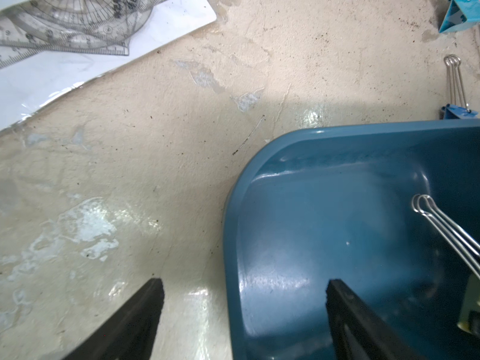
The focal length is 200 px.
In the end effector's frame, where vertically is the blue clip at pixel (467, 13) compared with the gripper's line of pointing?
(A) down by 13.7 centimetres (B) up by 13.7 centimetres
(B)
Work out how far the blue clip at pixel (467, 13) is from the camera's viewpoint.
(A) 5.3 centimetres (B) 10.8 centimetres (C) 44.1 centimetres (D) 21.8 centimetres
(D)
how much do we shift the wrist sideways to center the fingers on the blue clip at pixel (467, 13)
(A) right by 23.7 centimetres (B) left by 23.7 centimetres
(A)
